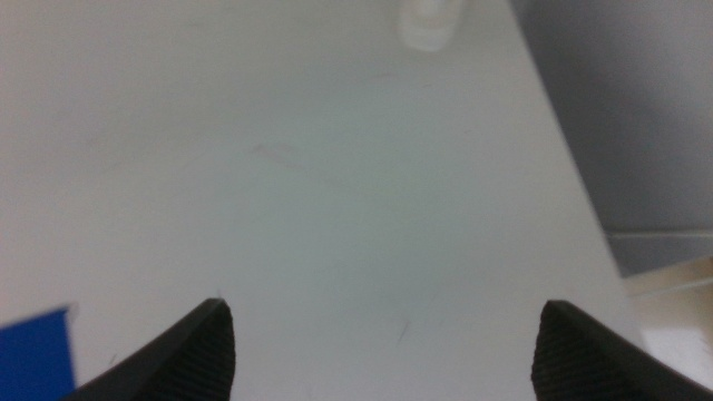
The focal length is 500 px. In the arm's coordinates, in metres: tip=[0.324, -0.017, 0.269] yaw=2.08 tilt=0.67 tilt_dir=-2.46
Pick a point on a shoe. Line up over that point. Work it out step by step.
Shoe: at (429, 23)
Where the gripper would land: (413, 350)
Gap right in the image ≈ 0.019 m
Gap up in the image ≈ 0.263 m
Image right, in the arm's axes = (cos(yaw), sin(yaw)) = (cos(2.08), sin(2.08)) = (-0.487, 0.873)
Image up, in the arm's axes = (-sin(yaw), cos(yaw)) = (-0.873, -0.487)
Move = gap right × image right + gap up × image up = 0.019 × (-0.487, 0.873) + 0.263 × (-0.873, -0.487) = (-0.239, -0.111) m
New position = tip + move = (0.324, -0.017) + (-0.239, -0.111) = (0.085, -0.128) m
Length of the move = √((-0.239)² + (-0.111)²) = 0.264 m
Lined up before moving (within 0.02 m)? 0.264 ≥ 0.02, so no
